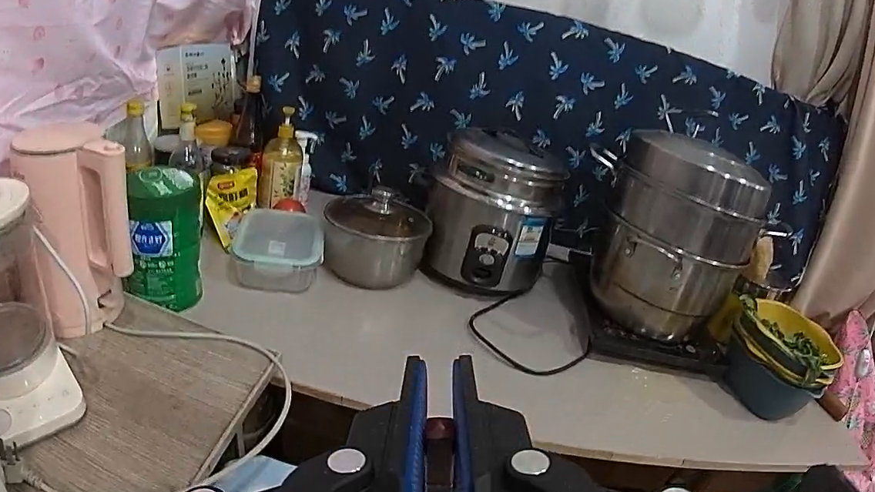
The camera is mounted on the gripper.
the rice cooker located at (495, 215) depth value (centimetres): 77.4
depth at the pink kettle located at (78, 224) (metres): 0.417
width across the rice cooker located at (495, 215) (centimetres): 22.2
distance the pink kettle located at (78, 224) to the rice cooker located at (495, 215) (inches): 24.1
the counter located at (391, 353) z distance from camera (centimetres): 65.2
